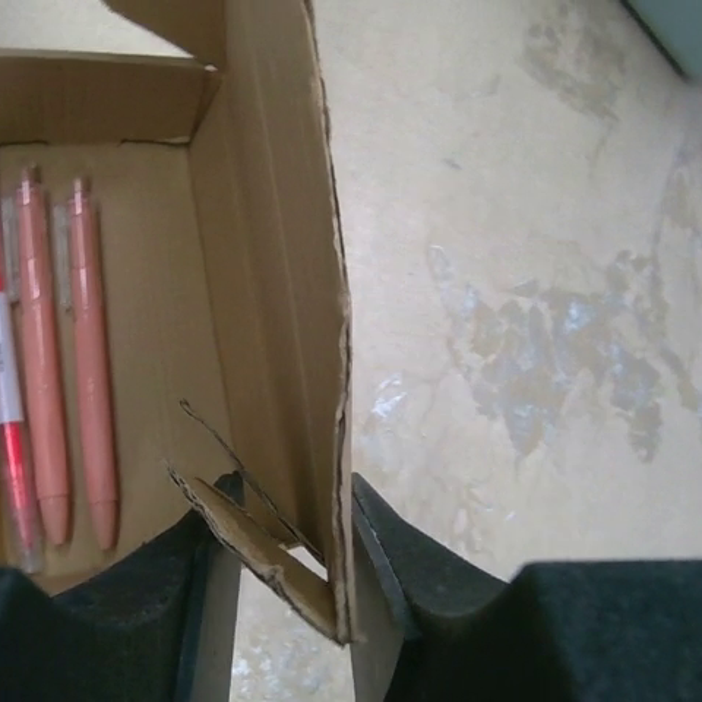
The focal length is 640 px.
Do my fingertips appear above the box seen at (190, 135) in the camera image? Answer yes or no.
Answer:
No.
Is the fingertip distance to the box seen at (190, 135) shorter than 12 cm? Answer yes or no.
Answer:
No.
